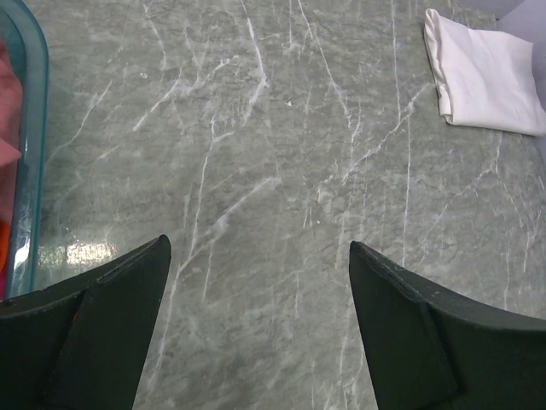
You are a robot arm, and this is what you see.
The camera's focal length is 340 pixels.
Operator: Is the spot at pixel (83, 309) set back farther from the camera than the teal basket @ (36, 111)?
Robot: no
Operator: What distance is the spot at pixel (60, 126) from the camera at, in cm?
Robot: 31.0 cm
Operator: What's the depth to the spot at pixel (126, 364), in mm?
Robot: 107 mm
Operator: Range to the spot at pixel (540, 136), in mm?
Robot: 705 mm
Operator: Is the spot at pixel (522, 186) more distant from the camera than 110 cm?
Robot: no
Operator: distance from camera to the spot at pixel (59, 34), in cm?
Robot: 33.0 cm
